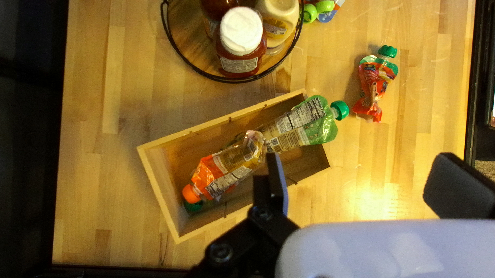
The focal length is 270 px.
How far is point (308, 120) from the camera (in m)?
0.443
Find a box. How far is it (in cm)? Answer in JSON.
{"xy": [171, 154], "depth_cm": 48.5}
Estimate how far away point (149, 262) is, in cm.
49.8
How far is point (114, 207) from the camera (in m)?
0.494
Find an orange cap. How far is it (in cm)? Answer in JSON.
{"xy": [191, 197], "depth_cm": 42.8}
